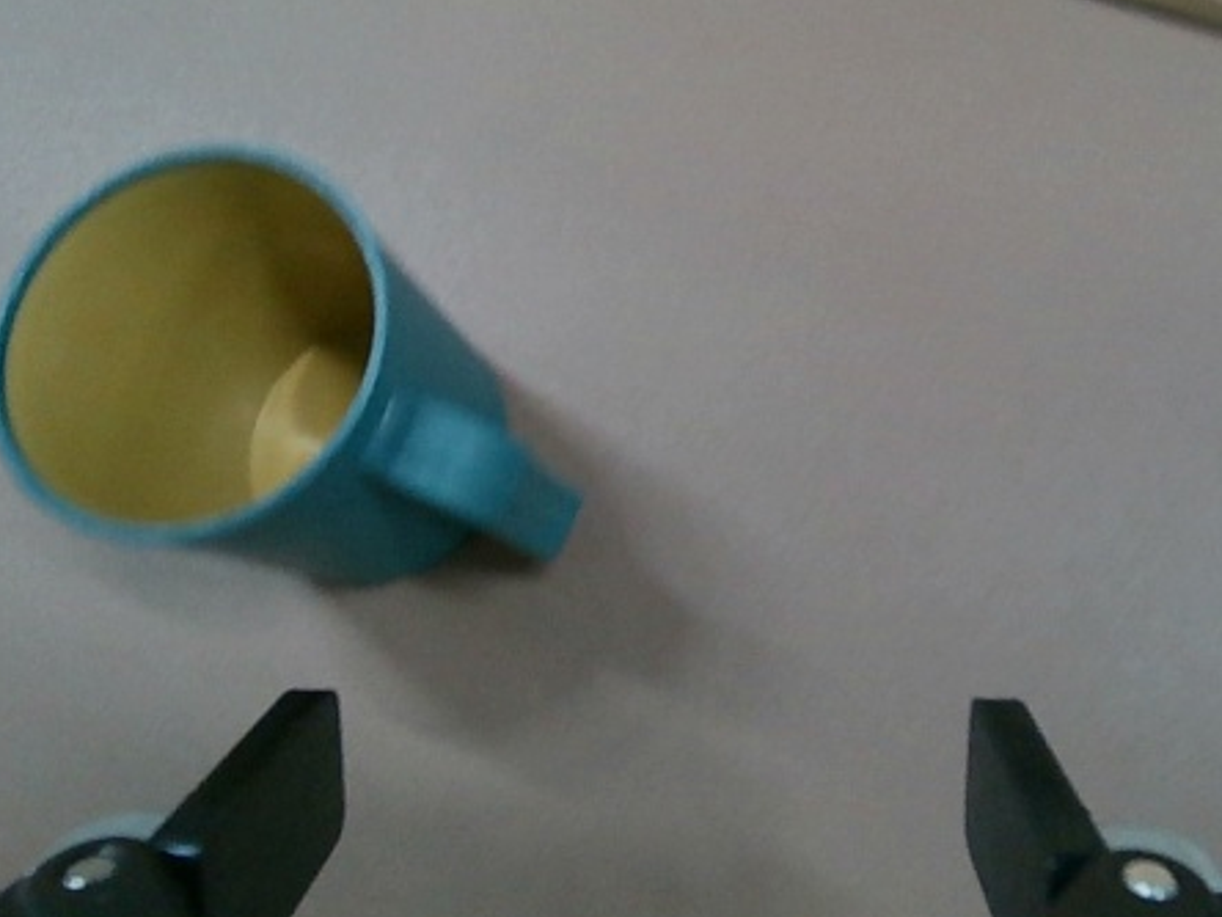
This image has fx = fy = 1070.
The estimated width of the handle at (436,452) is 0.020 m.
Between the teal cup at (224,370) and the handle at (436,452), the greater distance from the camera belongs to the teal cup.
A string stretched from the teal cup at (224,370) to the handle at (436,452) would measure 0.099 m.
